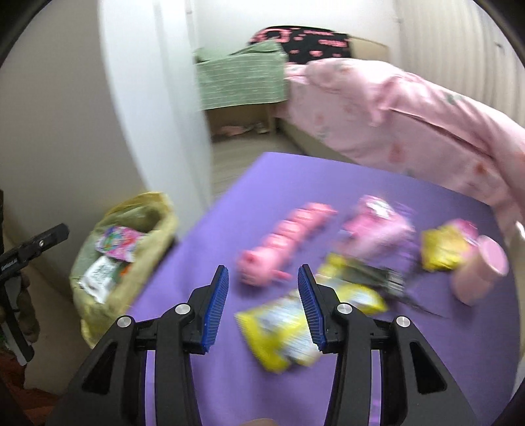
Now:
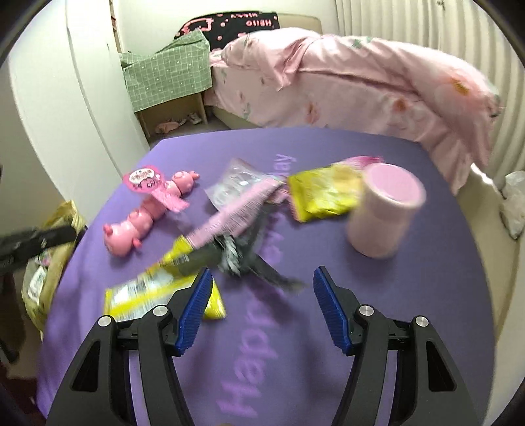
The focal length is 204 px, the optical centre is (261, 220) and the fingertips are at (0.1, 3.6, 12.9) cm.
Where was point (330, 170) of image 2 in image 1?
[446, 231]
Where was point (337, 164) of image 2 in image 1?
[449, 226]
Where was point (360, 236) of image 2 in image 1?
[463, 287]
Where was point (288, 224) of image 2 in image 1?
[415, 269]
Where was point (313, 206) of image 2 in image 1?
[437, 260]
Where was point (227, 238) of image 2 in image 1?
[388, 270]
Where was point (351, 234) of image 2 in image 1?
[455, 284]
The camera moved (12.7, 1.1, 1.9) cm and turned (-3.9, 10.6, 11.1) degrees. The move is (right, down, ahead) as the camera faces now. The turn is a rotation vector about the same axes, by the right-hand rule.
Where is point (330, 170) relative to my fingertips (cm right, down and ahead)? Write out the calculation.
Match in image 1: (446, 231)
Lens distortion: too large to triangulate
Estimated depth ≈ 20.4 cm
Right of the camera ≈ 7.4 cm
Down from the camera ≈ -5.4 cm
From the fingertips = (right, down, depth) − fingertips = (7.4, -5.4, 20.4) − (0.1, 3.6, 12.9) = (7.3, -9.0, 7.5) cm
If I closed now, would that point be between the fingertips? no
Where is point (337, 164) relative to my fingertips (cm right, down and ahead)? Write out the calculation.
Match in image 1: (449, 226)
Lens distortion: too large to triangulate
Estimated depth ≈ 20.9 cm
Right of the camera ≈ 8.4 cm
Down from the camera ≈ -6.2 cm
From the fingertips = (right, down, depth) − fingertips = (8.4, -6.2, 20.9) − (0.1, 3.6, 12.9) = (8.3, -9.8, 8.0) cm
If I closed now, would that point be between the fingertips? no
